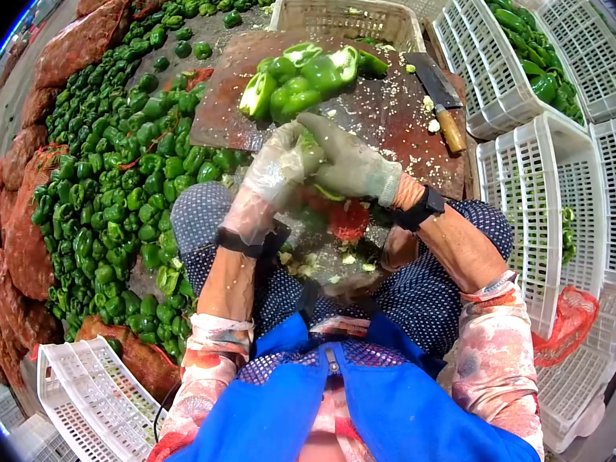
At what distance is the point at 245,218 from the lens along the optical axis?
26.1 cm

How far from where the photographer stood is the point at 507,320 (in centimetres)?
18.0

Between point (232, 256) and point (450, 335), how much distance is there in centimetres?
31.5

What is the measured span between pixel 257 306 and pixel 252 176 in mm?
206

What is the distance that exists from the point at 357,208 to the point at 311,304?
186mm

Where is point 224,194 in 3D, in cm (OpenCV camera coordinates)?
(-11.9, -5.2, 33.0)

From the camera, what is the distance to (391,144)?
393mm

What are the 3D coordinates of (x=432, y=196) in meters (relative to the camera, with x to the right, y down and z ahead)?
(0.132, -0.038, 0.235)

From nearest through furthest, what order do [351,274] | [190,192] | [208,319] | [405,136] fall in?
1. [208,319]
2. [190,192]
3. [405,136]
4. [351,274]

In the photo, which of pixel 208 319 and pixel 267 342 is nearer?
pixel 208 319

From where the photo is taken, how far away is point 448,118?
0.363m

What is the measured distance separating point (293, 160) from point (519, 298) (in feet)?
1.017

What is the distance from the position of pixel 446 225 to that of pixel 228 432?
299 mm

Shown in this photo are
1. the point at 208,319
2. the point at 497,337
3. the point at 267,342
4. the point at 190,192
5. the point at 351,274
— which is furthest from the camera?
the point at 351,274

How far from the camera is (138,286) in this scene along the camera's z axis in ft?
2.327

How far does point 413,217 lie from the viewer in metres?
0.252

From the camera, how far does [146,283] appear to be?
0.711 metres

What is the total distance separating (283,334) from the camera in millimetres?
335

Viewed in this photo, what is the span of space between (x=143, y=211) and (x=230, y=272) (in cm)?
53.1

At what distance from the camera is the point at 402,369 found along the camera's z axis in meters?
0.209

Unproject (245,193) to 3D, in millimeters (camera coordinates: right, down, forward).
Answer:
(-70, -42, 263)

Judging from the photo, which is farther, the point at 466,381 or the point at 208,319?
the point at 208,319

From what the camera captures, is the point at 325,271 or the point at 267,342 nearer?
the point at 267,342
